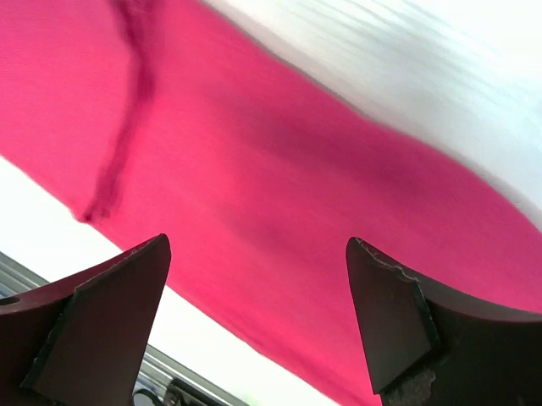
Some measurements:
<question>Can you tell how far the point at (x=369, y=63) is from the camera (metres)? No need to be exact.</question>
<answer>0.18 m</answer>
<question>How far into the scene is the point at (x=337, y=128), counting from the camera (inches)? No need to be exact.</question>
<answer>8 in</answer>
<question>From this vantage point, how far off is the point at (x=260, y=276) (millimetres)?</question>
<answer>275 mm</answer>
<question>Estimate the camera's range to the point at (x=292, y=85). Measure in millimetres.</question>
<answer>198 mm</answer>
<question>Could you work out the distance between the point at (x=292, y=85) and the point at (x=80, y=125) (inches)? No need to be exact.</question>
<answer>7 in</answer>
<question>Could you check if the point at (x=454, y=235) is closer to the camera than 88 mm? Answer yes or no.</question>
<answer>no</answer>
